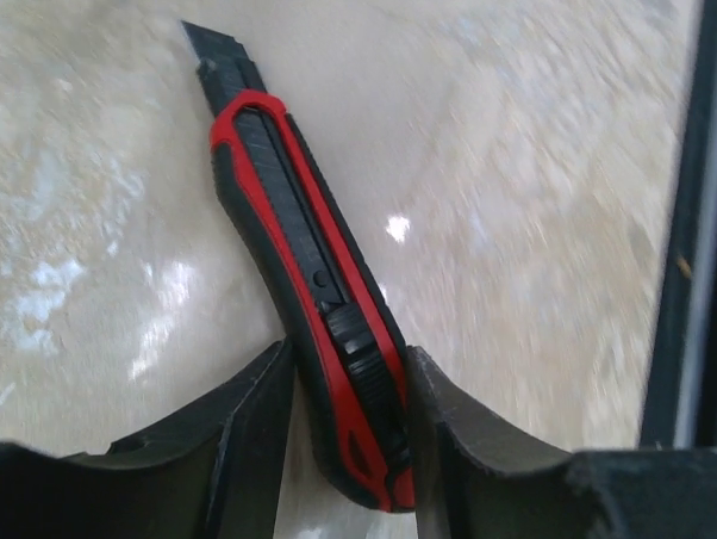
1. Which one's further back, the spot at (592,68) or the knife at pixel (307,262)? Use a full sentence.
Ranking the spot at (592,68) and the knife at pixel (307,262) by depth, the farther comes out as the spot at (592,68).
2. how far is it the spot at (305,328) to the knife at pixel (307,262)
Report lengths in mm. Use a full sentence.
Taking depth into account, the spot at (305,328) and the knife at pixel (307,262) are 19 millimetres apart.
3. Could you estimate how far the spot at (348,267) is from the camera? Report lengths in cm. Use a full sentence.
The distance between the lens and the spot at (348,267) is 14.0 centimetres.
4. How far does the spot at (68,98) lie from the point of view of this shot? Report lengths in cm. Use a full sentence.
From the viewpoint of this photo, the spot at (68,98) is 15.2 centimetres away.
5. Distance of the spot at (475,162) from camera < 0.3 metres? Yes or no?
yes
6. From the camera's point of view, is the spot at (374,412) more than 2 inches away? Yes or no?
yes
